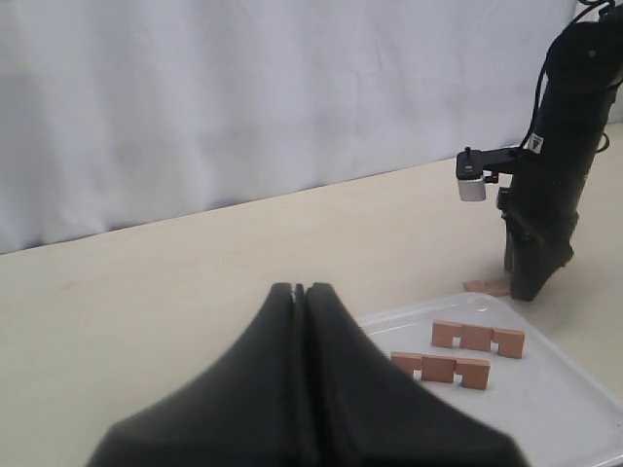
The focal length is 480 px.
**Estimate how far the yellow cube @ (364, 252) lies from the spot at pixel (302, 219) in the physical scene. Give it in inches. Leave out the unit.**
Not in this picture.

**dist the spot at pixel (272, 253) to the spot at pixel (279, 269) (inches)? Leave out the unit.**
1.4

